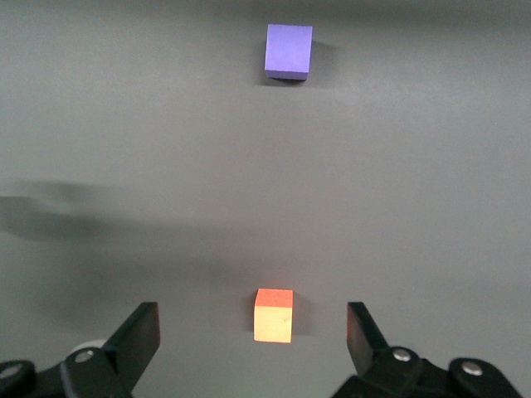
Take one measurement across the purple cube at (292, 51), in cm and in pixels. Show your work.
Physical span ≈ 6.1 cm
Opposite edges: (265, 50), (309, 53)
Apparent span = √((309 − 265)² + (53 − 50)²) = 44 px
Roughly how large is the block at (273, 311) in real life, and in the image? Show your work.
Physical span ≈ 8.5 cm
Opposite edges: (272, 342), (274, 289)
Apparent span = √((274 − 272)² + (342 − 289)²) = 53 px
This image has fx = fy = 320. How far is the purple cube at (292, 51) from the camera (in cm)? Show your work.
Depth = focal length × physical span / apparent span = 320 × 6.1 / 44 = 44.4 cm
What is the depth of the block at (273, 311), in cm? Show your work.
Depth = focal length × physical span / apparent span = 320 × 8.5 / 53 = 51.3 cm
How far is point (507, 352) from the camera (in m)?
0.551
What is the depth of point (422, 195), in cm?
51.4
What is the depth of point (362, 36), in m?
0.479
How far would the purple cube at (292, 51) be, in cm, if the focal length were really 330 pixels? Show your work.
Depth = focal length × physical span / apparent span = 330 × 6.1 / 44 = 45.7 cm
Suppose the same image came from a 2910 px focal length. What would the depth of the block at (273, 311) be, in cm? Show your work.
Depth = focal length × physical span / apparent span = 2910 × 8.5 / 53 = 466.7 cm
